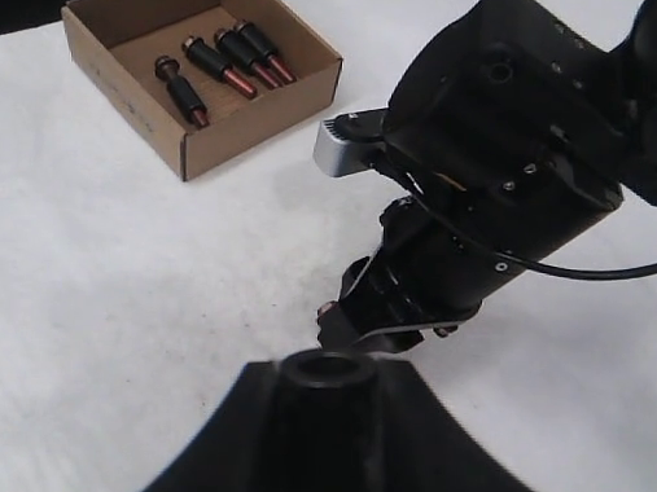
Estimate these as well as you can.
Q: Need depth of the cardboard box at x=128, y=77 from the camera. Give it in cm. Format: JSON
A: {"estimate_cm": 44.3}
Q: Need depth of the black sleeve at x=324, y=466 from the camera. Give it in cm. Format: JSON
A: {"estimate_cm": 10.2}
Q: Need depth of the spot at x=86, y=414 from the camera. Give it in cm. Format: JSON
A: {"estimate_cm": 36.0}
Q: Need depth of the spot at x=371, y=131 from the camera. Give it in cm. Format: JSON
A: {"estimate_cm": 30.1}
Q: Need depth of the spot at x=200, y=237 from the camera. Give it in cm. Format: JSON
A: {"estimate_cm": 43.2}
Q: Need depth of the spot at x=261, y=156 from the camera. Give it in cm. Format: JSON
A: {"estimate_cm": 47.9}
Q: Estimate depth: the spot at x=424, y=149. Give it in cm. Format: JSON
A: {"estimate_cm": 25.8}
